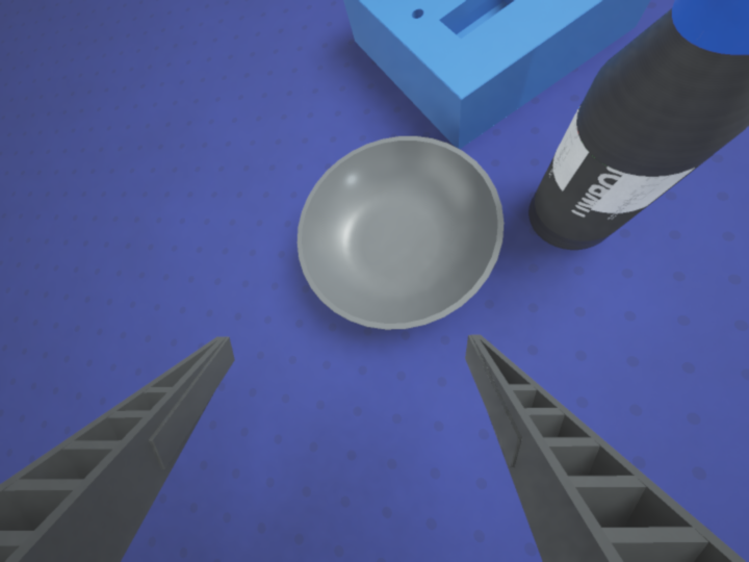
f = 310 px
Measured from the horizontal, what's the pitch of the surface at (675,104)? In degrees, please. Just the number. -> 66
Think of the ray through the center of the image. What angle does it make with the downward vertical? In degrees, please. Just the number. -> 19
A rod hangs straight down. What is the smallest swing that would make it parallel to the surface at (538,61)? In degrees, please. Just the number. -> 0
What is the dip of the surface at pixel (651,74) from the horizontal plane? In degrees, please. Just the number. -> 66
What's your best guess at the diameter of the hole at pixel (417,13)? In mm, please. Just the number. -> 8
